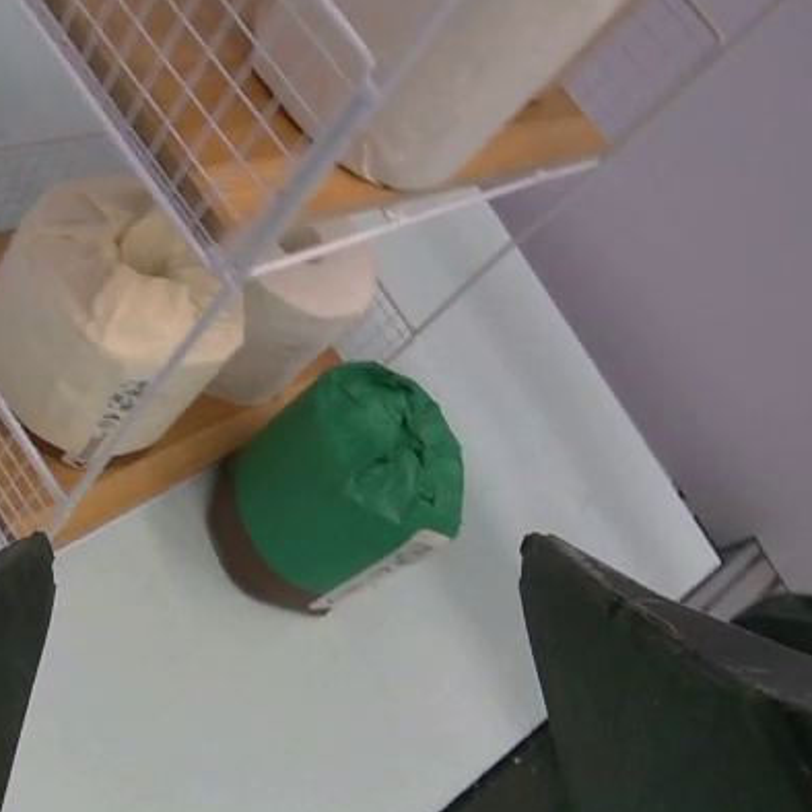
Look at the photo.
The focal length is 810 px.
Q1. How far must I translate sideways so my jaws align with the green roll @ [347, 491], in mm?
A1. right 30

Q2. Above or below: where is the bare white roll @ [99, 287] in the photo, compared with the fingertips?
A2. above

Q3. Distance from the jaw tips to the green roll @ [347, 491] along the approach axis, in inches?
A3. 6.1

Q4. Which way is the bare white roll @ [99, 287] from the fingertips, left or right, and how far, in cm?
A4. left 8.0

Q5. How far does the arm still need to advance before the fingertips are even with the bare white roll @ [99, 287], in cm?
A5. 19.3

